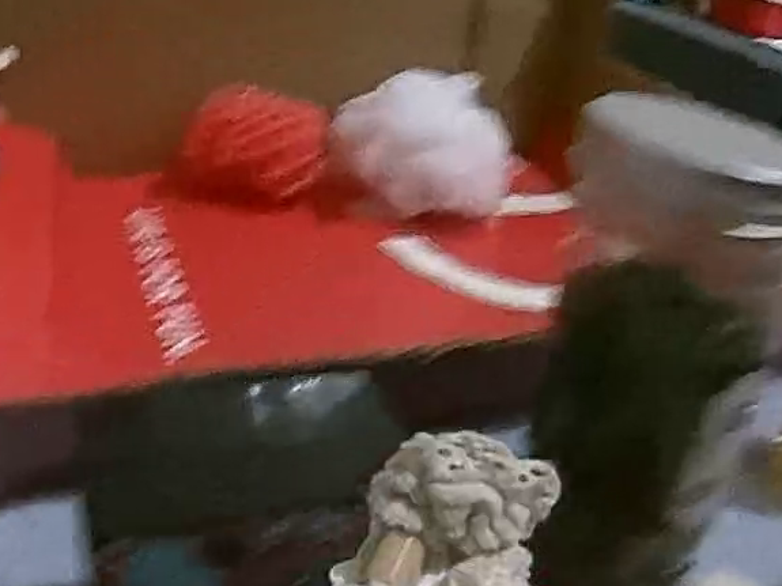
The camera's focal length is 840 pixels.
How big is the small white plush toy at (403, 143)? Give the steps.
Real size ≈ 9.1 cm
Endpoints: (329, 145), (509, 142)
Size in the image = sqrt((509 - 329)^2 + (145 - 142)^2) = 180 px
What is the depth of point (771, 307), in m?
0.175
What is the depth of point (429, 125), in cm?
38.1
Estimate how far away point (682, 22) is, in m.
1.103
